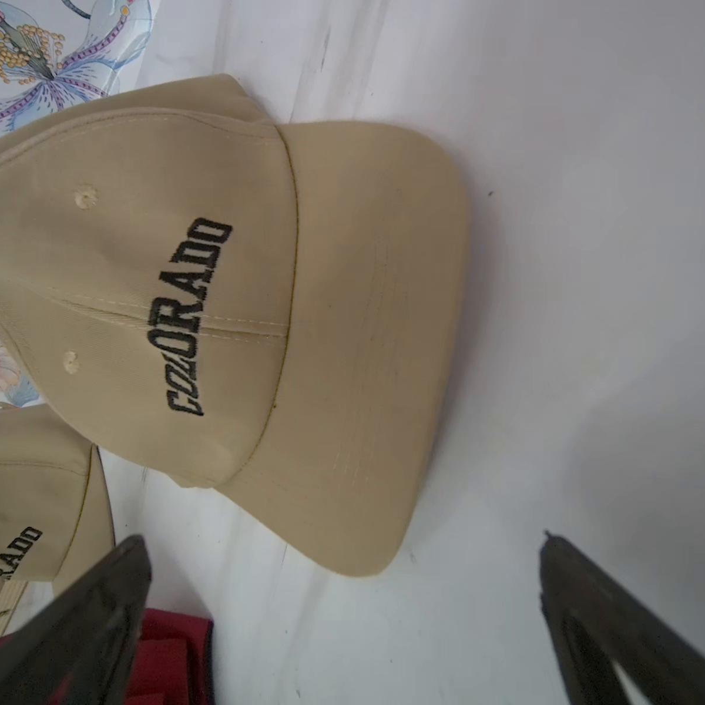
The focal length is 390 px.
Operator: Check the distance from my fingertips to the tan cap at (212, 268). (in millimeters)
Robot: About 108 millimeters straight-line.
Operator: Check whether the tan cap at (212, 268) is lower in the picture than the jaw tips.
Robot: No.
